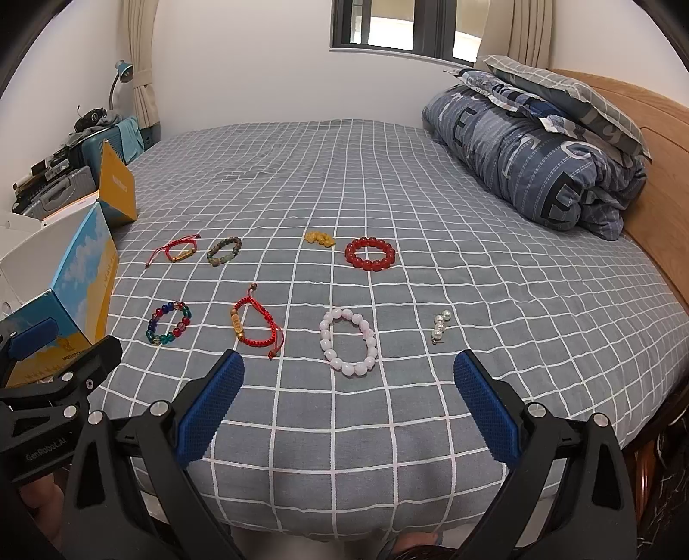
**Question:** I'm wondering how far the spot at (178, 130) is from the spot at (540, 109). Give it in cm.
**Answer:** approximately 159.5cm

**Question:** I'm wondering how far the spot at (225, 480) is from the spot at (551, 376). Give it in cm.
**Answer:** approximately 33.7cm

**Question:** I'm wondering how far the spot at (228, 316) is from the spot at (393, 100). Give it in cm.
**Answer:** approximately 122.4cm

